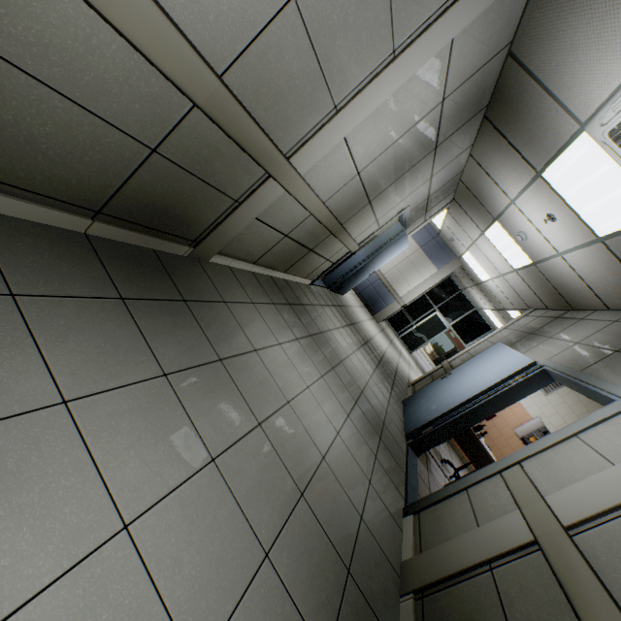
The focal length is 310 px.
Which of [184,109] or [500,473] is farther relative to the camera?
[500,473]

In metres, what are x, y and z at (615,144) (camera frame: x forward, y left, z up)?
(2.48, -2.44, 1.33)

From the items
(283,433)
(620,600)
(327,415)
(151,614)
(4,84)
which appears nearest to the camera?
(151,614)

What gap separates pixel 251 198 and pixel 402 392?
5.54m

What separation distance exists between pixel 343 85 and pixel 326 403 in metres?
2.63

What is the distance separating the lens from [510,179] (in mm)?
4262

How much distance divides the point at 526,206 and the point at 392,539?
14.7 feet

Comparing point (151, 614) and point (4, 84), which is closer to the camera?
point (151, 614)

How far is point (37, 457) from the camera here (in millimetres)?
997

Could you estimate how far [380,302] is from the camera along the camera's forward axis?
1070 cm

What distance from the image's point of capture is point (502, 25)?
2.51 metres

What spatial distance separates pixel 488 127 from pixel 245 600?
199 inches

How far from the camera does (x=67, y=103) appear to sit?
1.24 metres

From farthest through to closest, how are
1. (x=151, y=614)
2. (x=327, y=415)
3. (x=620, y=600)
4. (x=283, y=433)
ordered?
1. (x=327, y=415)
2. (x=283, y=433)
3. (x=620, y=600)
4. (x=151, y=614)

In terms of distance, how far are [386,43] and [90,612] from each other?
2.96 meters

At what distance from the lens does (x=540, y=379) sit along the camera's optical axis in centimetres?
397

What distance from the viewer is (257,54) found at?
153cm

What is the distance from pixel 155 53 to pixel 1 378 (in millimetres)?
1337

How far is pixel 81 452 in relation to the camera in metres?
1.10

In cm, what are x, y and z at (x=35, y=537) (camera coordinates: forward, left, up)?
(88, 78, -64)

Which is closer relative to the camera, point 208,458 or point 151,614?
point 151,614

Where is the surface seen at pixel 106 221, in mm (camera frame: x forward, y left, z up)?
(1852, 1218, 529)

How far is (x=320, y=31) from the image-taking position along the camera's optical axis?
63.8 inches
